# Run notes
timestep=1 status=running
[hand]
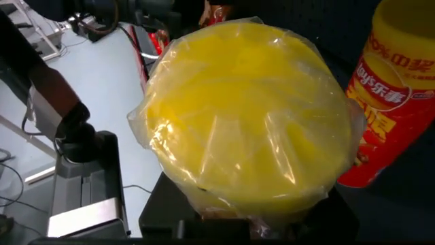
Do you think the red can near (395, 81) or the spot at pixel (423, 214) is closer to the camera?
red can near (395, 81)
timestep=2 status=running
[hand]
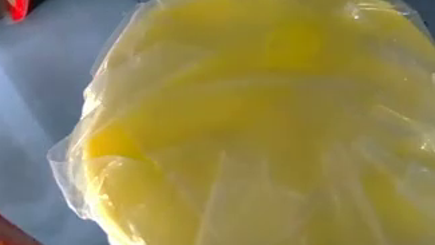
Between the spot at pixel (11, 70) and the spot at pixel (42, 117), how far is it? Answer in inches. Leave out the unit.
3.8
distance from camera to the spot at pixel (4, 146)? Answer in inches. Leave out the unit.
16.0
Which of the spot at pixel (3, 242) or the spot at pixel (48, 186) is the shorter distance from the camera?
spot at pixel (3, 242)
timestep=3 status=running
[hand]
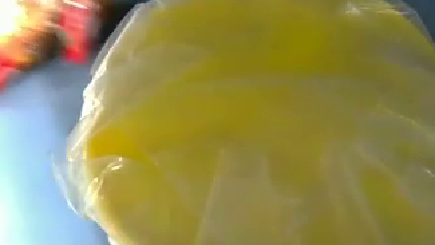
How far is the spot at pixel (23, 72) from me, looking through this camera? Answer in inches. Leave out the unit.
22.6
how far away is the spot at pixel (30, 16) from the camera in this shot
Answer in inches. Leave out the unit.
21.6
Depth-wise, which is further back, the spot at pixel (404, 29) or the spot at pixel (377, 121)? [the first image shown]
spot at pixel (377, 121)
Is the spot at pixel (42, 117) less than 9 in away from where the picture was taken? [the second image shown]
nope
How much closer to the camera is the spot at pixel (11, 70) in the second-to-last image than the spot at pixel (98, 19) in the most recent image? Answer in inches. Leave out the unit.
4.0
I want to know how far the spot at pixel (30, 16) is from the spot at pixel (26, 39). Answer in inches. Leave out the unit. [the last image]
1.2
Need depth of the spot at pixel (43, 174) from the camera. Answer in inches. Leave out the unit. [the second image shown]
14.8
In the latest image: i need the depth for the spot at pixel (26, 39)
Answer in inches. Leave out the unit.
22.1
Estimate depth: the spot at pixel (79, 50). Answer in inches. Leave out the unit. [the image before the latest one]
19.2
